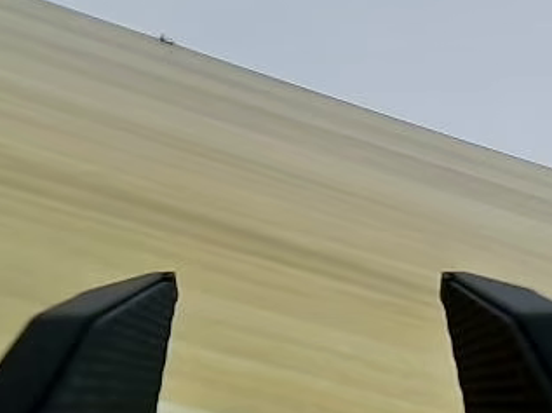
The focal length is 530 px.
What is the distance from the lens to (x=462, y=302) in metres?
0.087

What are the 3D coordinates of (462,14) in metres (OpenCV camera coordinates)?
(0.189, -0.193, 0.536)

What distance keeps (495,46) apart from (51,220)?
0.485m

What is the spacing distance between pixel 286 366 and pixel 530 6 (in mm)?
498

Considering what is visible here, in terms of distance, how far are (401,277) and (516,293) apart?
19.1 centimetres

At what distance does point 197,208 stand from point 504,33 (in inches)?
16.57

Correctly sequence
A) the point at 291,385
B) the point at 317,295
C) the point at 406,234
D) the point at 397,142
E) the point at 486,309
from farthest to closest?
the point at 397,142
the point at 406,234
the point at 317,295
the point at 291,385
the point at 486,309

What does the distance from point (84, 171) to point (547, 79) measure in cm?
49.0

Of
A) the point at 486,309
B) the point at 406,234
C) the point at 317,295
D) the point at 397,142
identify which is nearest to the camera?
the point at 486,309

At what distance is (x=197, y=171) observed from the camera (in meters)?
0.319

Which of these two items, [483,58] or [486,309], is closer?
[486,309]

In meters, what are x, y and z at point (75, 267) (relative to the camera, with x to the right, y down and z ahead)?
(-0.074, 0.023, 0.201)

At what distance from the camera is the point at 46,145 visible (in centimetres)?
29.1

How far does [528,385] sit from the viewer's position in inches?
2.47

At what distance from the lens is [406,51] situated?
21.92 inches

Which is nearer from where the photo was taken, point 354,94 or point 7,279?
point 7,279

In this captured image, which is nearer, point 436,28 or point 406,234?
point 406,234

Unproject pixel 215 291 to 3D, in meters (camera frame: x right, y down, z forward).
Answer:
(-0.024, 0.034, 0.211)

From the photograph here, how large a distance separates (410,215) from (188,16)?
1.082 feet

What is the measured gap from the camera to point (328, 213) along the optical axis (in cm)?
31.6

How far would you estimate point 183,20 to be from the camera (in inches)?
21.97

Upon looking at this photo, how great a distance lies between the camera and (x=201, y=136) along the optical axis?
0.381 m

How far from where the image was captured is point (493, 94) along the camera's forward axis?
0.567m
